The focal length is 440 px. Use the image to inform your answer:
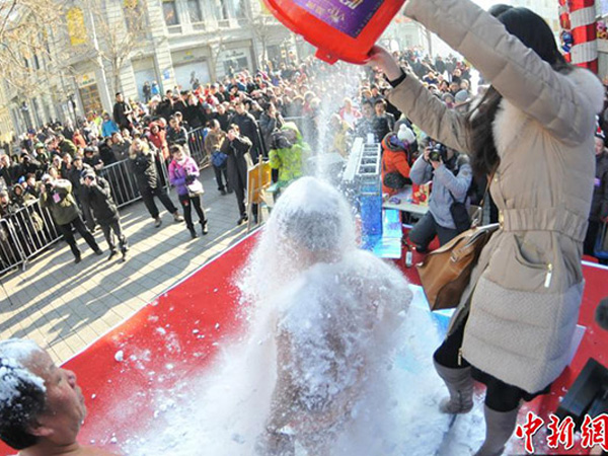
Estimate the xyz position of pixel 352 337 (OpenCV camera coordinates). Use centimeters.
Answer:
(21, 49, 196)

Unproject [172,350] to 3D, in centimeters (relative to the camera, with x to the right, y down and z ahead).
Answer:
(-108, 100, 362)

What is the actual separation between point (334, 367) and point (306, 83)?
14678mm

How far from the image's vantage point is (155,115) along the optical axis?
13500mm

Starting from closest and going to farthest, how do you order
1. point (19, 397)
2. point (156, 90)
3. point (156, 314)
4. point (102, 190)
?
1. point (19, 397)
2. point (156, 314)
3. point (102, 190)
4. point (156, 90)

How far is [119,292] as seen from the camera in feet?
21.3

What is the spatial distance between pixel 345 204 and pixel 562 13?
366 cm

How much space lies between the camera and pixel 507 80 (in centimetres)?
122

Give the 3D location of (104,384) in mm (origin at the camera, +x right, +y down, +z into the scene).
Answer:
(-1503, 1182, 3328)

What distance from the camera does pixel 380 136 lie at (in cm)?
760

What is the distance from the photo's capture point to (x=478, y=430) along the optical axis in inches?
96.2

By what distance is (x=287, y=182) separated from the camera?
656 centimetres

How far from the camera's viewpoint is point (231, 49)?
112ft

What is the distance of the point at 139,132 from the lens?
10953 mm

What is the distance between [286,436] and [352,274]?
81 cm

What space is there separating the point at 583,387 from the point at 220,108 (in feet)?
38.0

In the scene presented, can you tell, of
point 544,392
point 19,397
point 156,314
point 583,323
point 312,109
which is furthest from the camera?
point 312,109

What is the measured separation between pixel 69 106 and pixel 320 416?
3049 cm

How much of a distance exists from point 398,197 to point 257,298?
3099 mm

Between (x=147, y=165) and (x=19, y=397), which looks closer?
(x=19, y=397)

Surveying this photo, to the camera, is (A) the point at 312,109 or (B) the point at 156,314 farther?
(A) the point at 312,109

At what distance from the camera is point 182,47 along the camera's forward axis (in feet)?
101

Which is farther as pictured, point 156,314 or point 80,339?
point 80,339
